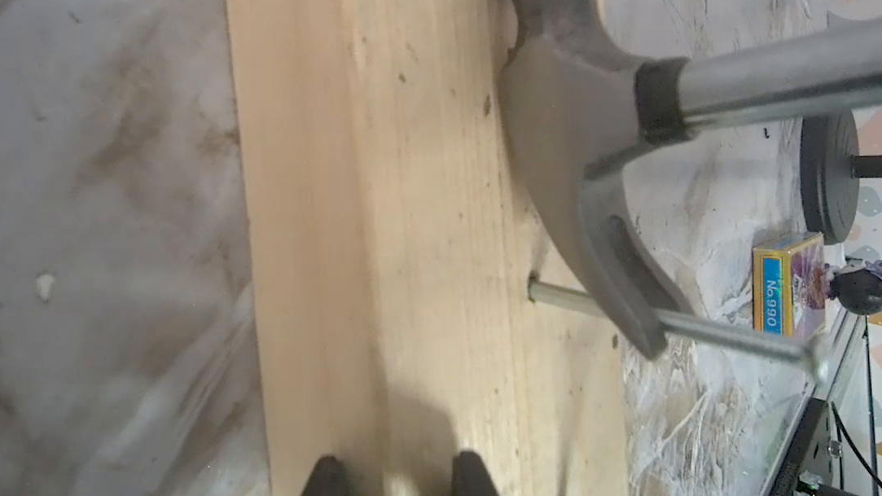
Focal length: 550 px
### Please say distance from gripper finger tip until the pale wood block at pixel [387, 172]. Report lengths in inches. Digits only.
2.0

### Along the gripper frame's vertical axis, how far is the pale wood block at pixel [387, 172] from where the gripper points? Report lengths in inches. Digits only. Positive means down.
-1.9

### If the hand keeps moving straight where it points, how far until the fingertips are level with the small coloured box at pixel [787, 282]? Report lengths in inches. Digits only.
7.7

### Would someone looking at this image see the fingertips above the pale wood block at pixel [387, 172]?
no

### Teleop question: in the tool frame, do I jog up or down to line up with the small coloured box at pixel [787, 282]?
down

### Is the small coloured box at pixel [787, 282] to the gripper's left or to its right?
right

